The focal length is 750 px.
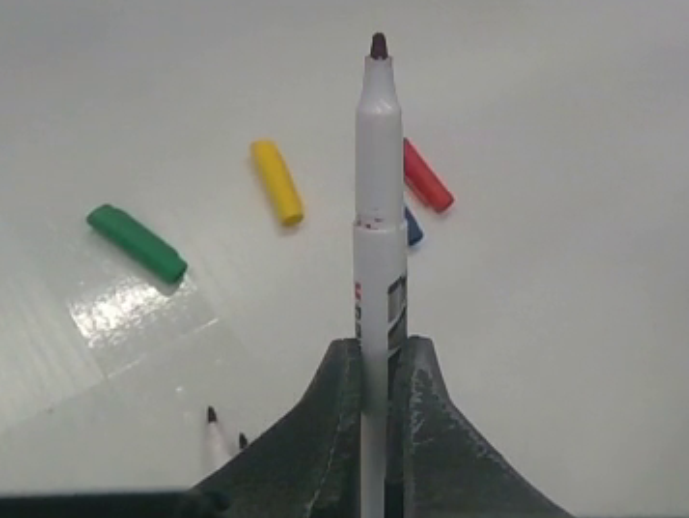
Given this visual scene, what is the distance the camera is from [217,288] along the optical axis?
1.038 ft

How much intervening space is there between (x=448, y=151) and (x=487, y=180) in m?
0.026

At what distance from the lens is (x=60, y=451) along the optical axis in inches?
10.61

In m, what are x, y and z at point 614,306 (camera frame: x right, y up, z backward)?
(0.140, -0.025, -0.378)

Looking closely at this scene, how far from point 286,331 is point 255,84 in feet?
0.436

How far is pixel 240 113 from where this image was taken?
0.365 m

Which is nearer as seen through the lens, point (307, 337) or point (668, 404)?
point (307, 337)

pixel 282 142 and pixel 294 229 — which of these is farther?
pixel 282 142

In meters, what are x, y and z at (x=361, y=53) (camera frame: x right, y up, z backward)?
(0.010, 0.113, -0.412)

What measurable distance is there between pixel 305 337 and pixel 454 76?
19.3cm

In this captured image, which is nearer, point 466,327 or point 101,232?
point 101,232

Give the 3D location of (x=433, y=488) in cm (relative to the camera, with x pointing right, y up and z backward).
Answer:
(0.9, -2.4, -8.0)

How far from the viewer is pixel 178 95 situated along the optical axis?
0.359 m

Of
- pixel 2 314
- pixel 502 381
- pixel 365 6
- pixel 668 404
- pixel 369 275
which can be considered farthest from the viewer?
pixel 365 6

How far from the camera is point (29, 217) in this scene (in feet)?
1.009

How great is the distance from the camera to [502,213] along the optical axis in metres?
0.386

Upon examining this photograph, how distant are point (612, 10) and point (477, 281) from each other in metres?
0.277

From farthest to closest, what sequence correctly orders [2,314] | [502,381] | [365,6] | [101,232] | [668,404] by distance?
[365,6] > [668,404] > [502,381] > [101,232] > [2,314]

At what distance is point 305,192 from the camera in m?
0.354

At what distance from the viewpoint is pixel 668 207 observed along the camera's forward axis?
1.411 ft

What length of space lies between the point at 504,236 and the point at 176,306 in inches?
6.57

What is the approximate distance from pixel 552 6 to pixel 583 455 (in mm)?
309

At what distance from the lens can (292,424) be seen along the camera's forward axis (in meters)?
0.101
